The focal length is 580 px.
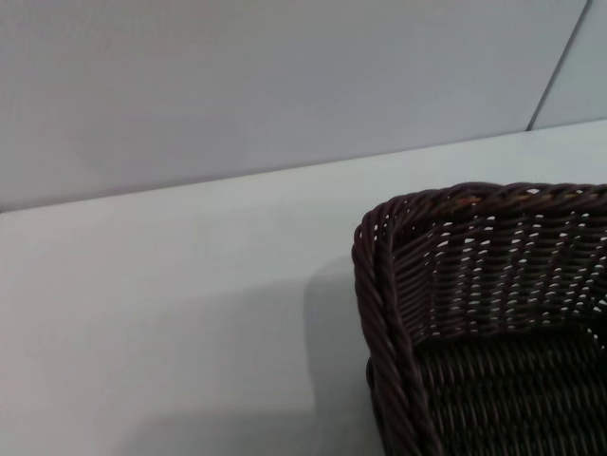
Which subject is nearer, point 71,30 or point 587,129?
point 71,30

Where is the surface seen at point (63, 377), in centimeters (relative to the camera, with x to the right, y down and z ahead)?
(-15.5, 9.8, 38.8)

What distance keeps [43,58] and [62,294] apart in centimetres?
16.6

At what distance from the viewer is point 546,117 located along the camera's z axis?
1.672ft

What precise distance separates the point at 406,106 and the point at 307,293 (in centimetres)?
17.3

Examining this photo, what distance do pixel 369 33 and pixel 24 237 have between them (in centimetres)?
30.5

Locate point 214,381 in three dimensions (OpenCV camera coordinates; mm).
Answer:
(-55, 101, 387)

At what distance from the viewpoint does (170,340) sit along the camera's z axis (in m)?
0.403

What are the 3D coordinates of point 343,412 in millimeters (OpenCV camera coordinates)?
(30, 118, 377)

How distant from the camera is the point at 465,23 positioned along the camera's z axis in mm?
416

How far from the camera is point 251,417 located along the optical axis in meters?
0.372

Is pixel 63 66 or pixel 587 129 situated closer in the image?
pixel 63 66

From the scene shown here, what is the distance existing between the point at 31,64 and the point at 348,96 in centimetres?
22.2

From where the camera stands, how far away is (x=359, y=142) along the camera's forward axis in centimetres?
49.2

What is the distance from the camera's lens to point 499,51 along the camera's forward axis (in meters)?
0.441

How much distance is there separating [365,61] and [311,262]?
155 mm

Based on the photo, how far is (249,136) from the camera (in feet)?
1.489

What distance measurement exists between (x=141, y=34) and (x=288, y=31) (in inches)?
3.78

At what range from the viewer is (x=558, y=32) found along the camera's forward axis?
0.438 metres

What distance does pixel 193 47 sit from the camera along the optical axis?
384 mm
